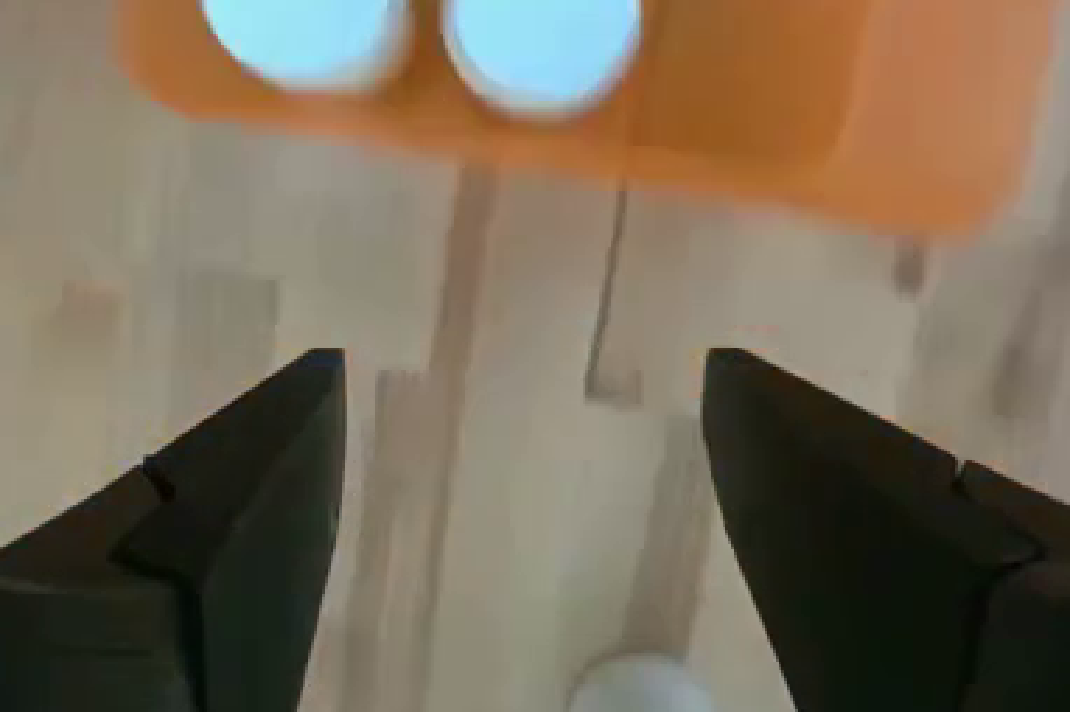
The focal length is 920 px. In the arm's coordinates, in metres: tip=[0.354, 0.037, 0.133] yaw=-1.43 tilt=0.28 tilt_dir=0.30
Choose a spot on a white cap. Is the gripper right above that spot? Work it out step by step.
White cap: pixel (642, 707)
Going straight down, the gripper lands at: (523, 273)
Error right in the image ≈ 0.036 m
Error up in the image ≈ -0.127 m
Image right, in the arm's axes = (cos(yaw), sin(yaw)) = (cos(-1.43), sin(-1.43)) = (0.140, -0.990)
Image up, in the arm's axes = (-sin(yaw), cos(yaw)) = (0.990, 0.140)
Move = error right × image right + error up × image up = 0.036 × (0.140, -0.990) + (-0.127) × (0.990, 0.140) = (-0.121, -0.053) m
Goal = tip + move = (0.354, 0.037) + (-0.121, -0.053) = (0.233, -0.016) m
Length of the move = √((-0.121)² + (-0.053)²) = 0.132 m
Lined up (within 0.02 m)? 0.132 ≥ 0.02, so no
